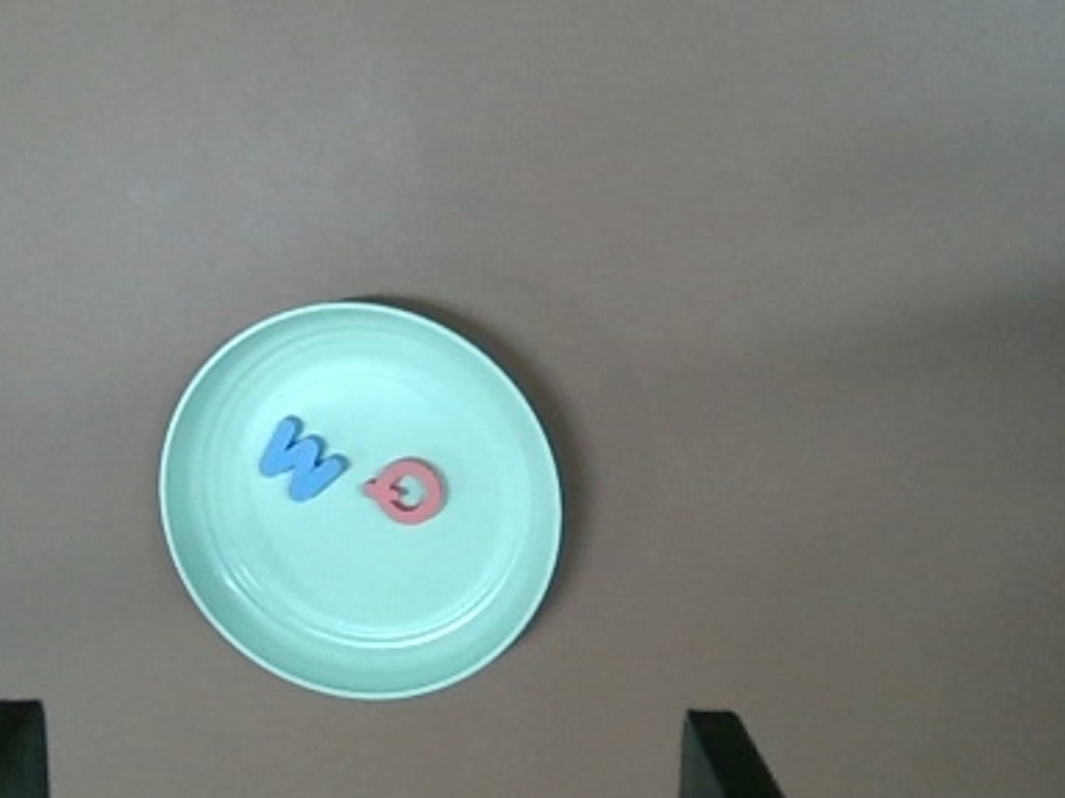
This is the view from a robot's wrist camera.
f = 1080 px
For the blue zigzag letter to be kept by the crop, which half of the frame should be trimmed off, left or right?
Right.
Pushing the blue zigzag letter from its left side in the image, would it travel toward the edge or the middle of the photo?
The middle.
